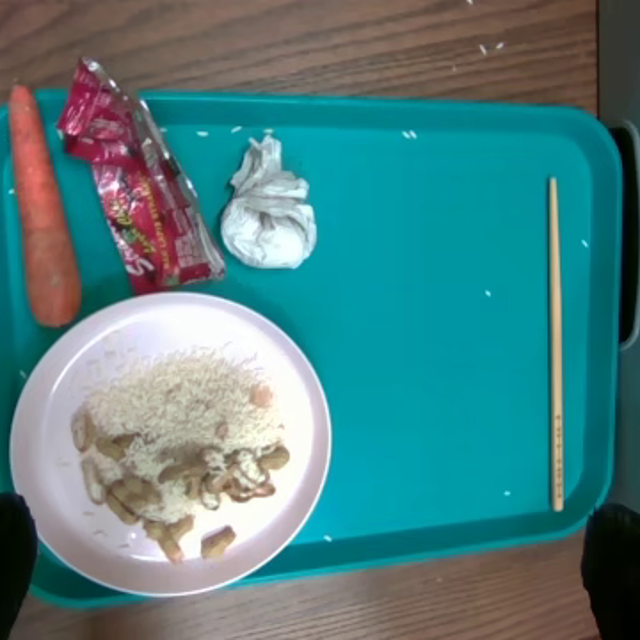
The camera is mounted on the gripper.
Q: Which side would I find the carrot on relative to my fingers, left or right?
A: left
Q: Horizontally speaking, is the red wrapper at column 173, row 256 right of the tool tip? Return a boolean.
A: false
Q: how much further does the gripper need to advance to be level with the red wrapper
Roughly is fine.
A: 25 cm
